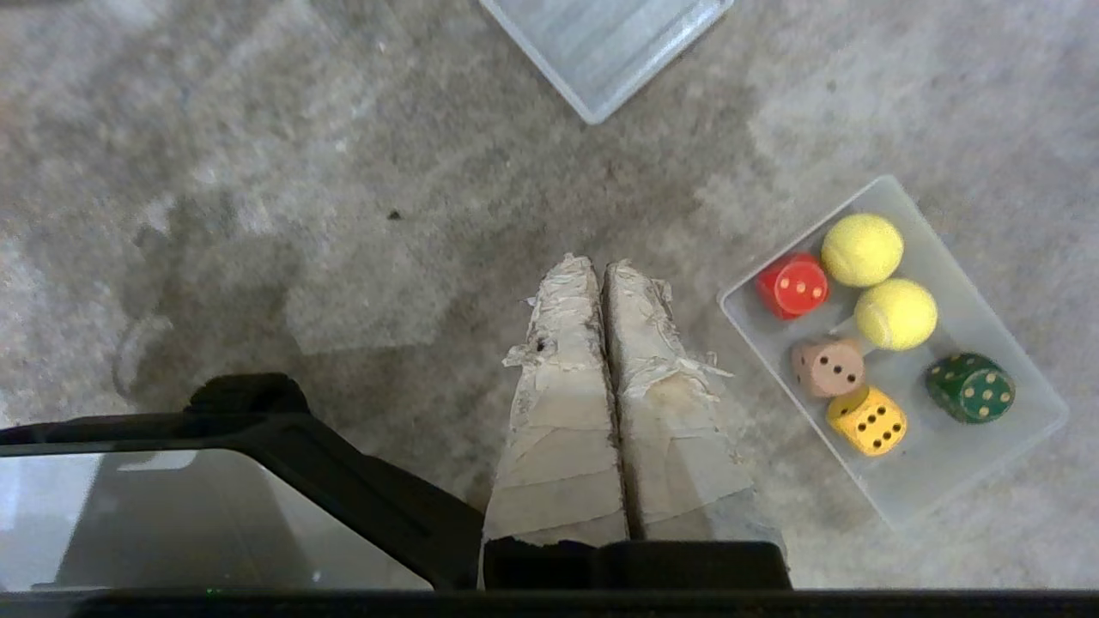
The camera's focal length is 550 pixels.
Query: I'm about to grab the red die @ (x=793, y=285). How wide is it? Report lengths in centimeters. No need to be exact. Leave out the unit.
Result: 6
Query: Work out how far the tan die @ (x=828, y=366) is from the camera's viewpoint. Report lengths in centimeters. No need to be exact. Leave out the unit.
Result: 49
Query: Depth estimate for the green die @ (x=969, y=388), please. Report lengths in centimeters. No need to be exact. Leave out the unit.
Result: 48
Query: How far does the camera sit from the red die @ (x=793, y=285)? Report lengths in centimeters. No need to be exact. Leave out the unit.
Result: 48
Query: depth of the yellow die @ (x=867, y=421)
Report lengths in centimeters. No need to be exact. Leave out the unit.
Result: 50
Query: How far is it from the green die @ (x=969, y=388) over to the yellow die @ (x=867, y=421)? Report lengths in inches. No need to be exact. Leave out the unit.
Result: 4
